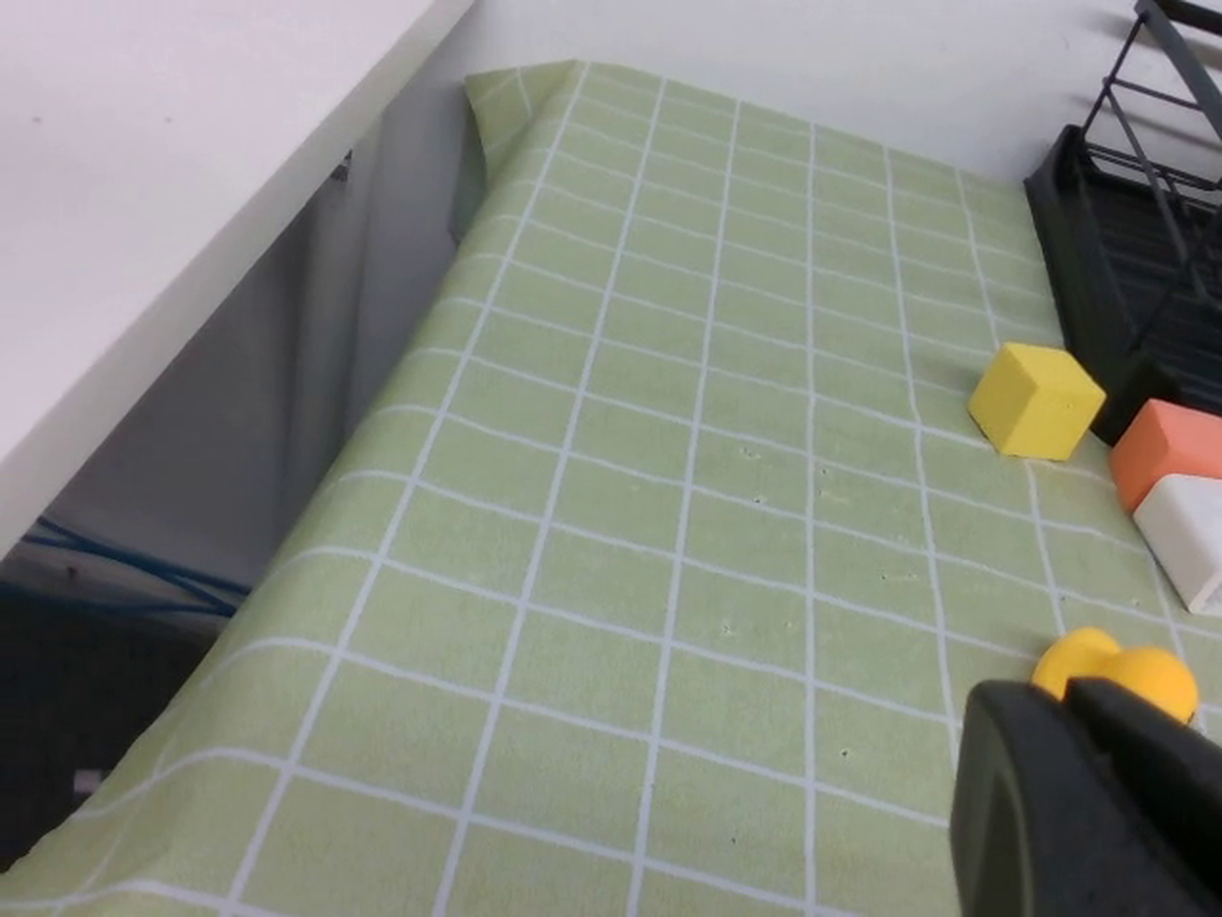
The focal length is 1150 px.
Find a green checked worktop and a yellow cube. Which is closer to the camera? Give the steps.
Green checked worktop: at (707, 514), depth: about 42.2 cm
Yellow cube: at (1035, 402), depth: about 48.1 cm
Compare the depths: 42.2 < 48.1
Closer: green checked worktop
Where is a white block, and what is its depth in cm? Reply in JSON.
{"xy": [1192, 533], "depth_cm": 44.8}
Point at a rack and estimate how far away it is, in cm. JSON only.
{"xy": [1125, 230], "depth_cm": 67.5}
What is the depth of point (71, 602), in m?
1.098
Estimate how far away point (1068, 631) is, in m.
0.422
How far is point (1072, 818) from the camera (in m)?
0.085
